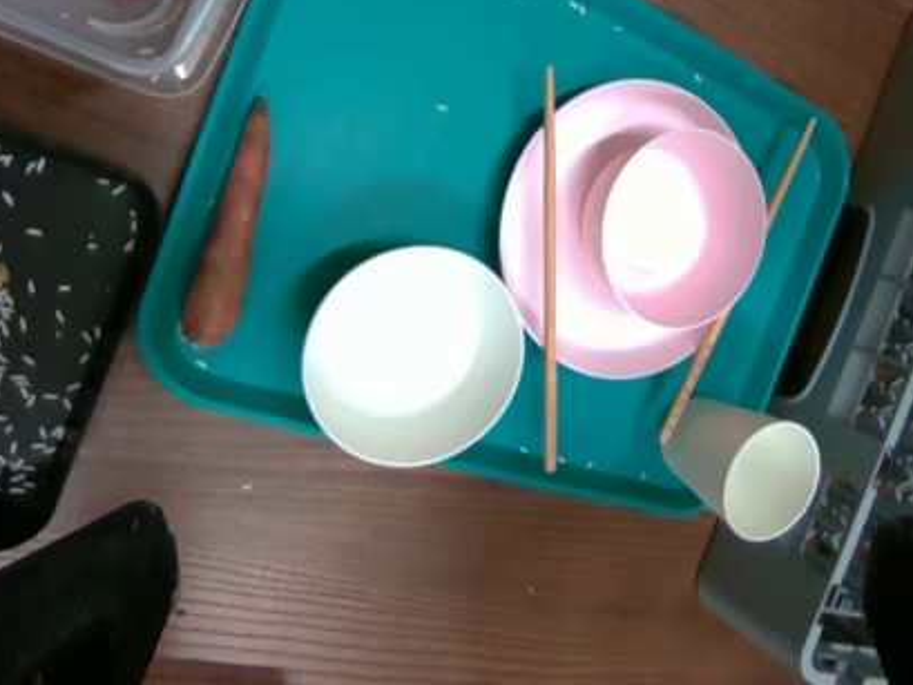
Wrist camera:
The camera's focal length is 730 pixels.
Operator: Which object has the smaller distance to the gripper's fingertips, the white bowl at column 414, row 351 or the pinkish plate at column 626, row 112?
[A] the white bowl
[B] the pinkish plate
Robot: A
Operator: Which side of the chopstick at column 695, row 373 are the jaws on in the picture, left or right?
[A] left
[B] right
Robot: A
Operator: Which vertical direction in the image is the teal tray at column 418, row 7 from the white bowl at column 414, row 351? Select up or down.
[A] up
[B] down
Robot: A
Operator: Starting at the teal tray at column 418, row 7 in the picture, would you move down or up to reach the chopstick at column 695, row 373?
[A] up
[B] down
Robot: B
Operator: Does the gripper lie to the right of the teal tray at column 418, row 7 in the frame?
[A] No
[B] Yes
Robot: B
Operator: Determine whether a 70 cm forward translation of the gripper moves the fingertips beyond the point level with the chopstick at column 695, row 373.
[A] No
[B] Yes
Robot: B
